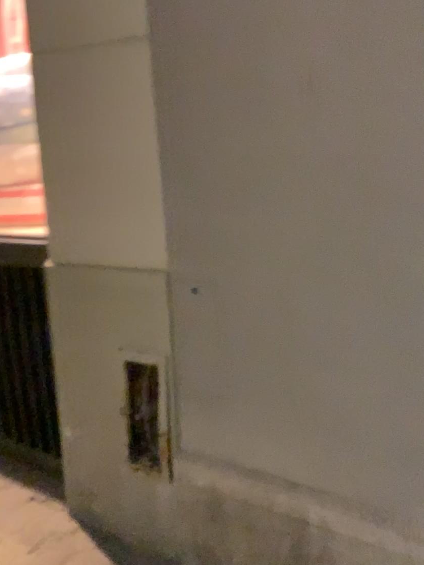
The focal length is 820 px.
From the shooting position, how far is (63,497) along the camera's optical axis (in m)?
2.26

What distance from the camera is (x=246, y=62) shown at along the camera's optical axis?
1.67 m

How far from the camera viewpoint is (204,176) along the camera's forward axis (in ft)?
5.90

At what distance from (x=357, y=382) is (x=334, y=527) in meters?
0.31

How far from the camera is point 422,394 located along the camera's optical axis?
151cm

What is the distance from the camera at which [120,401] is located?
2089 millimetres

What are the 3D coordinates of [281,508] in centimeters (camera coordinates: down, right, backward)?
(48, 15, -176)

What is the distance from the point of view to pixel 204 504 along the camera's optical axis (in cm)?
193

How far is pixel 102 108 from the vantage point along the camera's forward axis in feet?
6.48

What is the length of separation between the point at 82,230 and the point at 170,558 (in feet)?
2.77

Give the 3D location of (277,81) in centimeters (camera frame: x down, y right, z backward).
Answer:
(-40, 13, -163)

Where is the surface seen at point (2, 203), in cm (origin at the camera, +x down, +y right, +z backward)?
(-26, -69, -273)

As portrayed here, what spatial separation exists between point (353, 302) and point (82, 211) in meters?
0.80

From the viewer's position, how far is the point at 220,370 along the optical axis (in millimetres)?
1864

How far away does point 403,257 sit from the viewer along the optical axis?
1.50 metres
